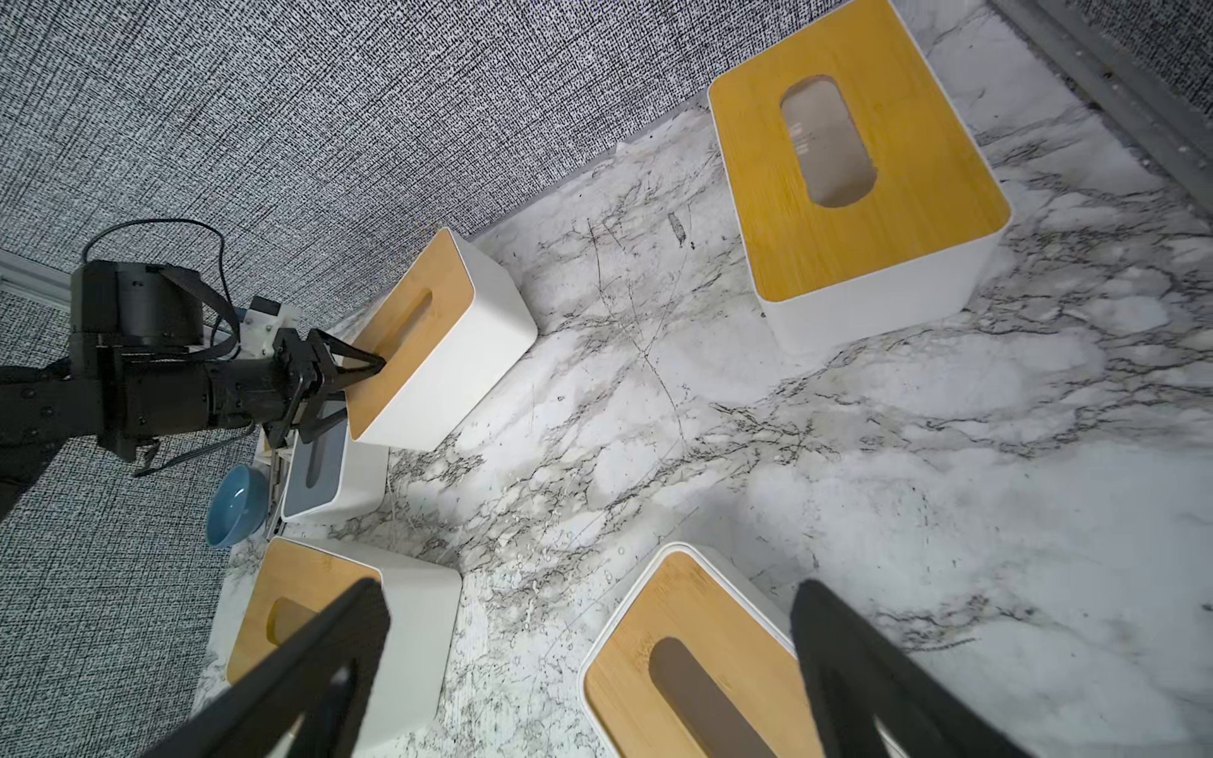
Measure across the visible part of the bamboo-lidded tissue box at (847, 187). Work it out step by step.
True span ≈ 22.3 cm
Edges: (773, 47), (919, 322)
Apparent span = √((919 − 773)² + (322 − 47)²) = 311 px
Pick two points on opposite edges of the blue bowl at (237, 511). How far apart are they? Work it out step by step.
True span ≈ 13.7 cm
Edges: (213, 545), (261, 473)
Apparent span = √((261 − 213)² + (545 − 473)²) = 87 px
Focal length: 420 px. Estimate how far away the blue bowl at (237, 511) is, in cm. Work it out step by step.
Depth = focal length × true span ÷ apparent span = 420 × 13.7 ÷ 87 = 66.1 cm
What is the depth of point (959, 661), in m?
0.24
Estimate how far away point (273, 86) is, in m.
0.46
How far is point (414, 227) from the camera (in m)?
0.63
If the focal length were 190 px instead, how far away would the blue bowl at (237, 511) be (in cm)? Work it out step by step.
Depth = focal length × true span ÷ apparent span = 190 × 13.7 ÷ 87 = 29.9 cm
